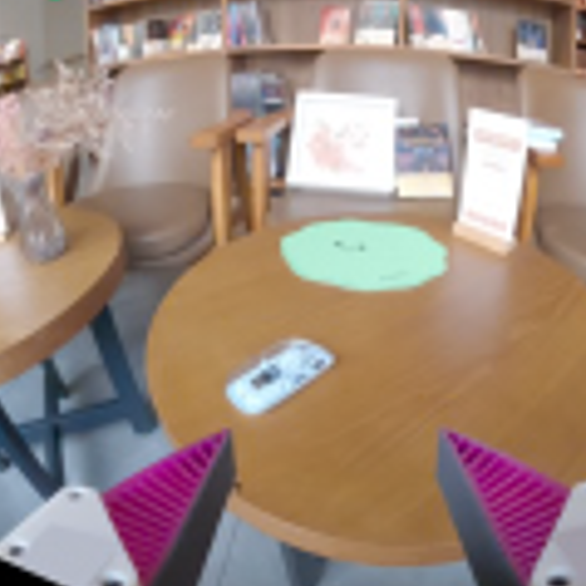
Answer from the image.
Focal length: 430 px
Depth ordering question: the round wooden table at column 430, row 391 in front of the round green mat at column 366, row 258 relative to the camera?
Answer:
Yes.
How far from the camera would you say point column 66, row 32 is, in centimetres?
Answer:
Roughly 502.5 cm.
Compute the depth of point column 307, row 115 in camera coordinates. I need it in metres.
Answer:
I'd estimate 1.165 m.
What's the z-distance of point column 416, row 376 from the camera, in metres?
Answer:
0.423 m from the camera.
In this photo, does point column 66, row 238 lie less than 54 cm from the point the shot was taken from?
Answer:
No.
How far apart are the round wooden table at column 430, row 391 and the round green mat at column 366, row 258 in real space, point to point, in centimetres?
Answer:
Close to 27.2 cm.
